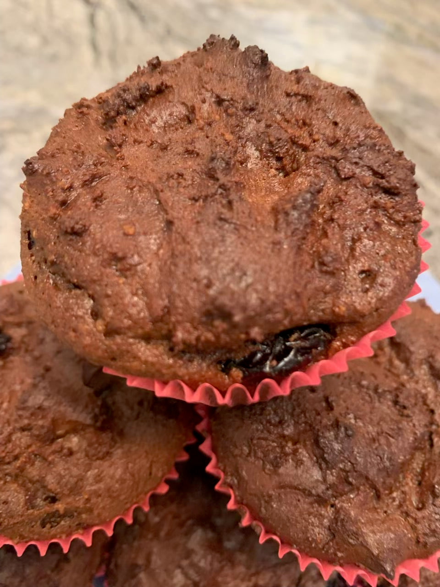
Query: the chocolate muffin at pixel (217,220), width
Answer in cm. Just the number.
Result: 7.3
